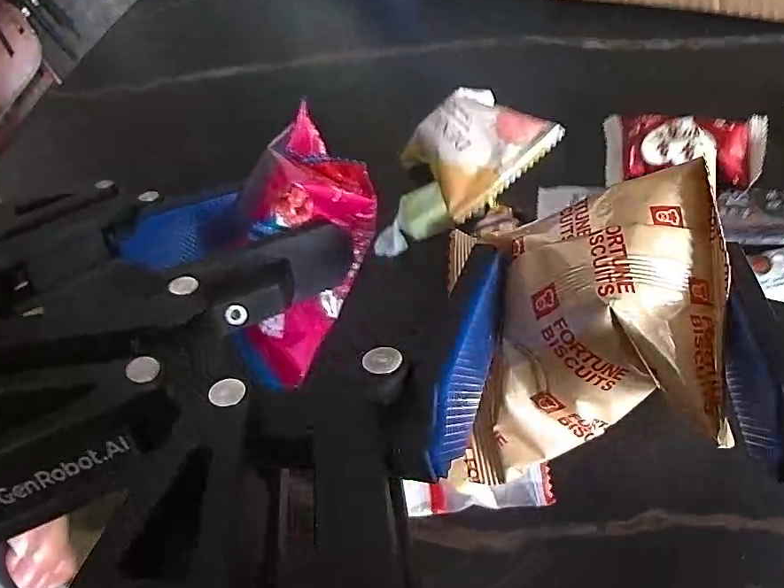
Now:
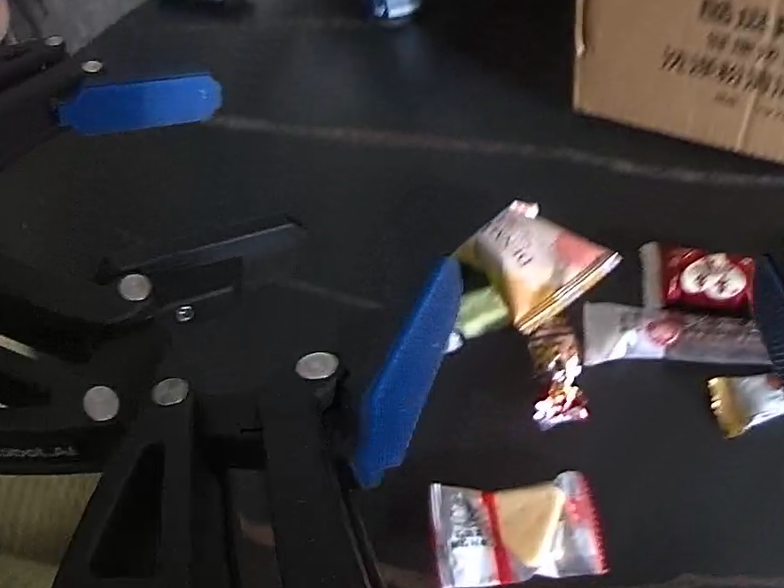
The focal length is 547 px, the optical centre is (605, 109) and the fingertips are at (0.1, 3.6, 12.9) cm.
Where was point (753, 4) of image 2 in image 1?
out of view
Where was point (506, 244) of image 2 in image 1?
[444, 130]
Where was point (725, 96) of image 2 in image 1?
out of view
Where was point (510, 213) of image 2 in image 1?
[455, 100]
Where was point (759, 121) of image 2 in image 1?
out of view
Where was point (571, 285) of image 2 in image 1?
[511, 165]
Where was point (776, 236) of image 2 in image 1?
[765, 98]
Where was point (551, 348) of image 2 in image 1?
[490, 238]
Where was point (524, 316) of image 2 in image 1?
[460, 203]
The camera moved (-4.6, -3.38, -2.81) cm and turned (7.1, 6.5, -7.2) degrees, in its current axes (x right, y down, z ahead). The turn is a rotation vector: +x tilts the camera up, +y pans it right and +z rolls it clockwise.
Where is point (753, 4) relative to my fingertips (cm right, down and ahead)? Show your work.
In image 1: out of view, so can't triangulate
Depth by eye ≈ 24.9 cm
Right of the camera ≈ 7.0 cm
Down from the camera ≈ -5.0 cm
From the fingertips = (right, down, depth) − fingertips = (7.0, -5.0, 24.9) − (0.1, 3.6, 12.9) = (6.9, -8.6, 12.0) cm
If I closed now, would that point be between the fingertips? no
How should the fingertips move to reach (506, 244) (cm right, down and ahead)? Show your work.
In image 1: (444, 130)
Lens distortion: small
Corrected for the turn = (444, 130) rotated by (-7.1, -6.5, 7.2) degrees = (366, 175)
Shift in x = 366 − 506 = -140 px
Pixels from centre = 366 − 605 = -239 px
Depth = (focal length × move right − pixels from centre × move ahead) ÷ shift = (547 × (-4.6) − (-239) × (-2.81)) ÷ (-140) = (-2516.2 − 671.59) ÷ (-140) = -3187.79 ÷ (-140) = 22.8 cm
Right of the camera ≈ -4.3 cm
Down from the camera ≈ 5.8 cm
From the fingertips = (right, down, depth) − fingertips = (-4.3, 5.8, 22.8) − (0.1, 3.6, 12.9) = (-4.4, 2.2, 9.9) cm
If I closed now, would that point be between the fingertips? no
